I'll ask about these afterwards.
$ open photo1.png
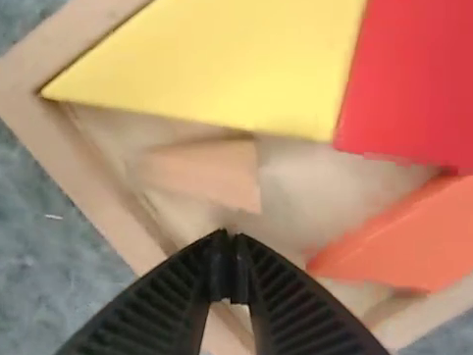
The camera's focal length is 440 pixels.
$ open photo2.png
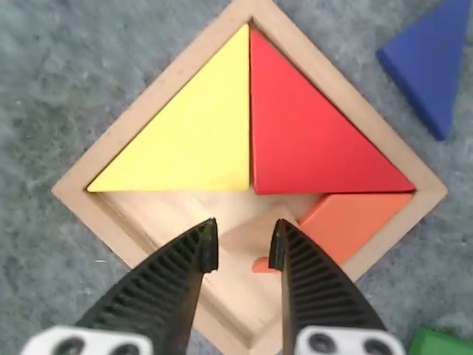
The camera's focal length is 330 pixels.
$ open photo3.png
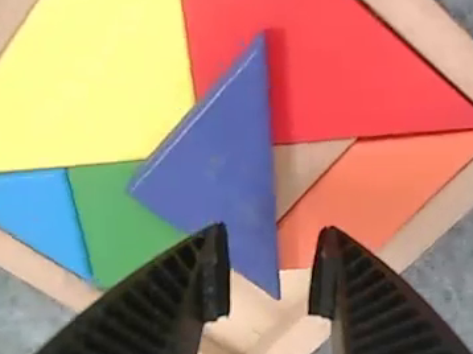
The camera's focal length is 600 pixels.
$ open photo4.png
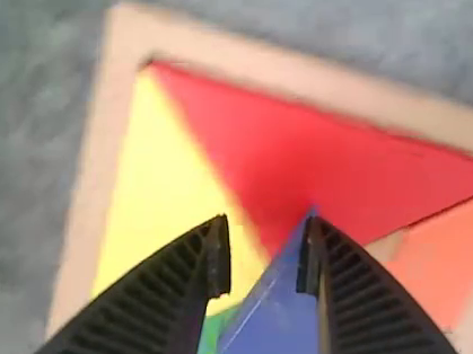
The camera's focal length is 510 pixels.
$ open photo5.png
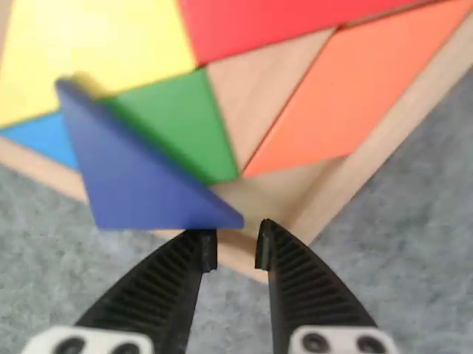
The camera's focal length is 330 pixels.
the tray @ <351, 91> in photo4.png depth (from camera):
0.127 m.
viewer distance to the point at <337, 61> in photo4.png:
0.124 m.
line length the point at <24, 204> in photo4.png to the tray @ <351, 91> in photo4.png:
0.096 m.
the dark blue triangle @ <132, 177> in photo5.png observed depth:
0.108 m.
